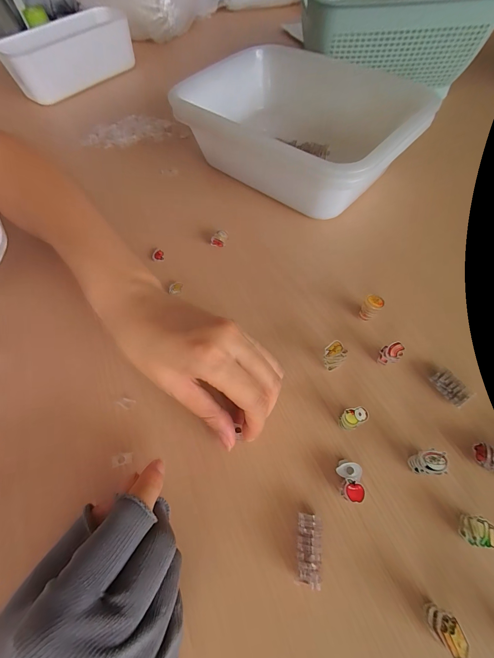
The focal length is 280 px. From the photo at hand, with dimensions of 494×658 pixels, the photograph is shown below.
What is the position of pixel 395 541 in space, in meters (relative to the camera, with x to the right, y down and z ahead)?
(0.091, 0.130, 0.174)

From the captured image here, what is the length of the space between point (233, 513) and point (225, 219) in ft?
0.935

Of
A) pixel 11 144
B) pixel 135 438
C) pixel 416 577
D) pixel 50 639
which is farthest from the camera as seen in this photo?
pixel 11 144

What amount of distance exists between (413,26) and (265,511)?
21.90 inches

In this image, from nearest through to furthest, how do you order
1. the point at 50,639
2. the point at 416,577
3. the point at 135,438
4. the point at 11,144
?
the point at 50,639 < the point at 416,577 < the point at 135,438 < the point at 11,144

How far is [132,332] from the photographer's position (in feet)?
0.606

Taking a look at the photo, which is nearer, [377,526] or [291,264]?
[377,526]

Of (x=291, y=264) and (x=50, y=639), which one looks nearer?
(x=50, y=639)

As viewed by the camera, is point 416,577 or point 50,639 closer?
point 50,639

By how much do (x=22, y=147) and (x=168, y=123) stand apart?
0.244 m

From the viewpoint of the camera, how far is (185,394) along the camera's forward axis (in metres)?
0.189

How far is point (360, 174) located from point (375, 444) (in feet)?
0.710

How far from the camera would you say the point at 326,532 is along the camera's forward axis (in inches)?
7.04

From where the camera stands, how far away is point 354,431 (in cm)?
20.7

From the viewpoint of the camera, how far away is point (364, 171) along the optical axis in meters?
0.239

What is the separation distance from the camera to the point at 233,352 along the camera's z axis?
0.172 m

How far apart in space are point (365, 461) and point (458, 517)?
2.39 inches

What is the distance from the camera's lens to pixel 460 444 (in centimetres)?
19.8

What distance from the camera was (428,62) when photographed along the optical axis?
15.38 inches

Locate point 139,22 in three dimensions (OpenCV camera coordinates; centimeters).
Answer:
(-21.4, -61.4, 56.8)

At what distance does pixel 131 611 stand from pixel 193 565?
0.055m

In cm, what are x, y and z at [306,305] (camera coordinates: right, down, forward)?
(5.5, -2.2, 26.3)

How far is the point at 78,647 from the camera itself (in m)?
0.108
